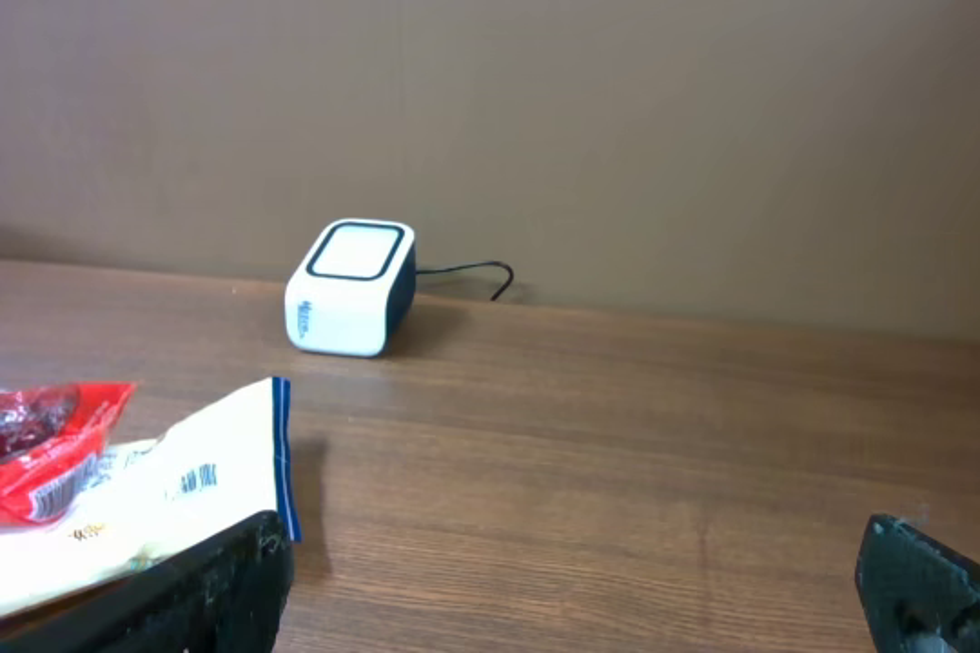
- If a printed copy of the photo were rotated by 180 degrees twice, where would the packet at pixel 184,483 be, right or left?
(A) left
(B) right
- (A) left
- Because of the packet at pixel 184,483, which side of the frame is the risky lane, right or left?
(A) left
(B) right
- (A) left
